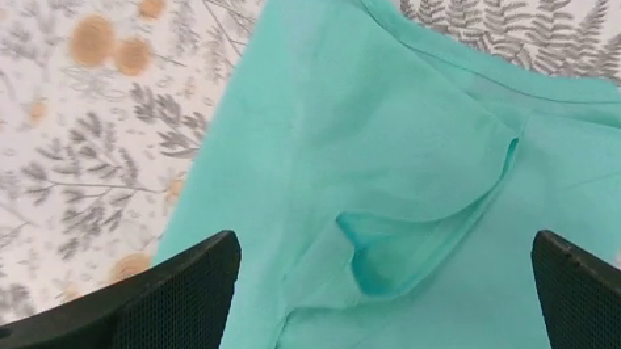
end effector approach distance the teal cloth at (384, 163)	12.6 centimetres
the teal cloth lateral position vs fingertips	left by 0.2 centimetres
